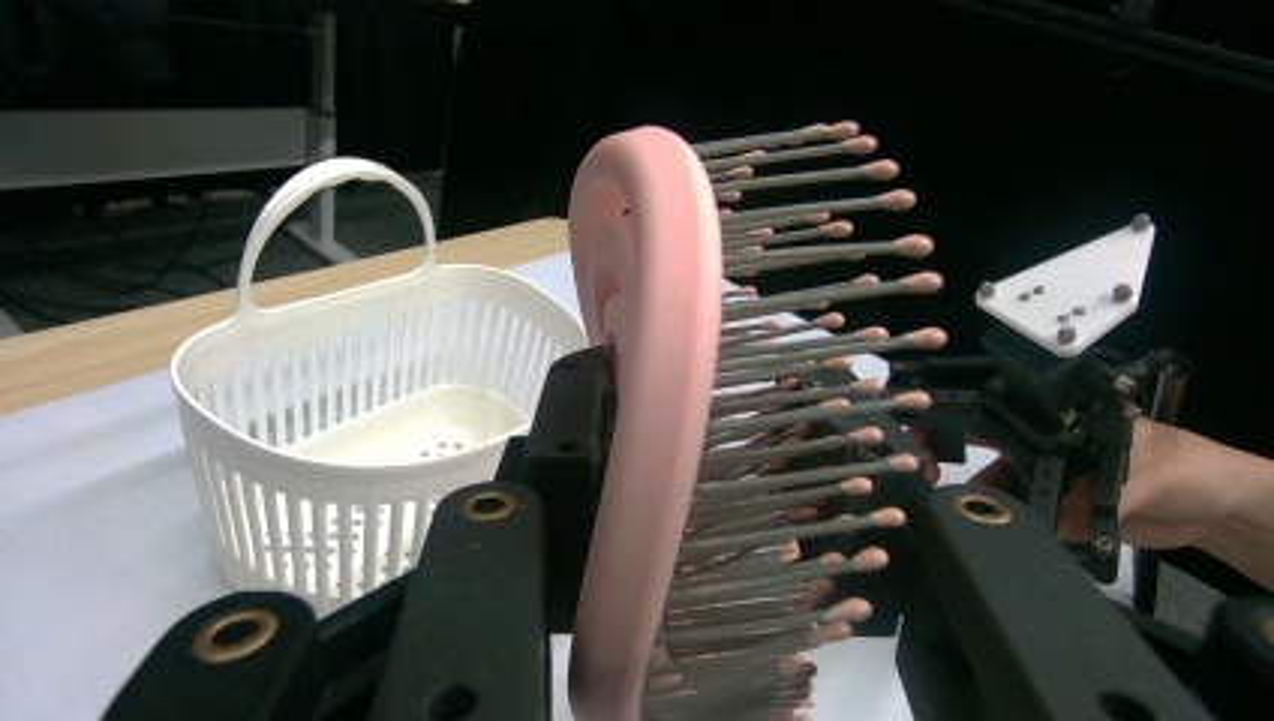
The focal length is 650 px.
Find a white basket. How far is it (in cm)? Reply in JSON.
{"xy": [359, 392], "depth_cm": 31.0}
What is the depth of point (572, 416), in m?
0.085
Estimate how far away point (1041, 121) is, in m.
1.107
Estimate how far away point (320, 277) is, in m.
0.510
